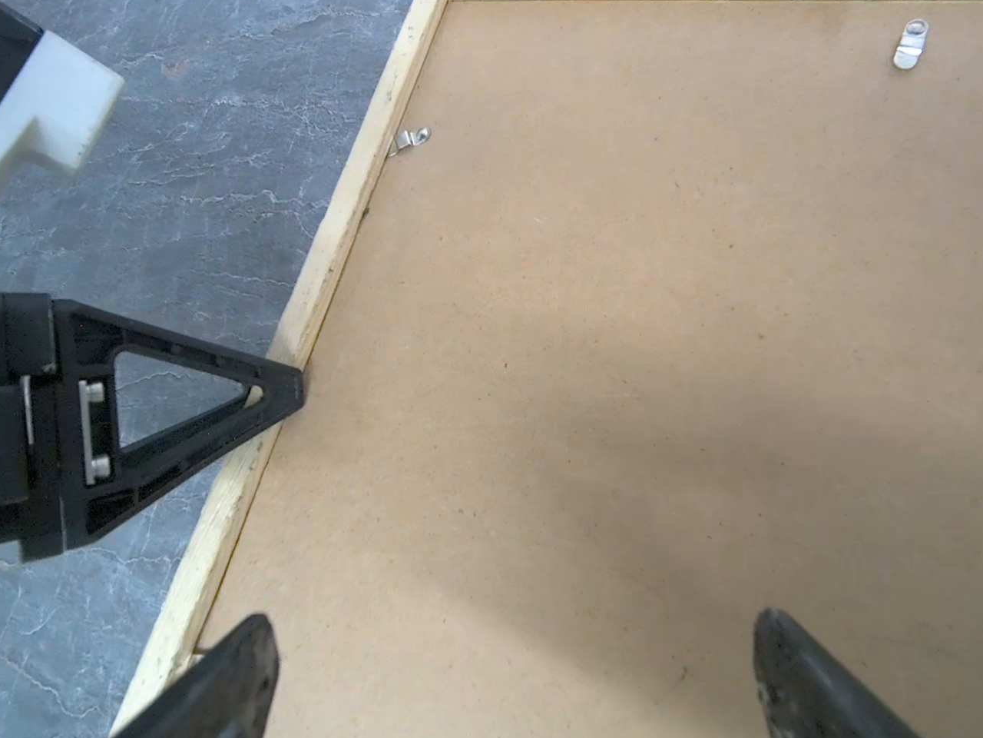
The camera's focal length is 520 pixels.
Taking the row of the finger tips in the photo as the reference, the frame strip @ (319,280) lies above it.
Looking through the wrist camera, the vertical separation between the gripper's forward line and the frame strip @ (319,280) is 9 mm up.
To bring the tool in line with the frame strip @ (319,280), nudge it left.
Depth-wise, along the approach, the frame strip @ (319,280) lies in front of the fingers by 155 mm.
